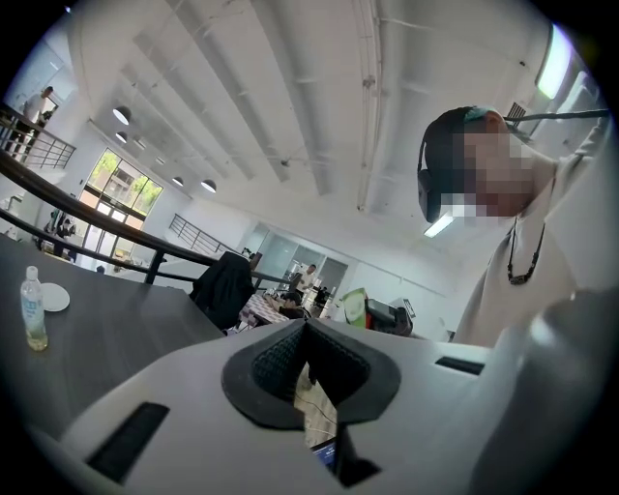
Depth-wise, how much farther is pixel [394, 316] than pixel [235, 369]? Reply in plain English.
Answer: Estimated 0.21 metres.
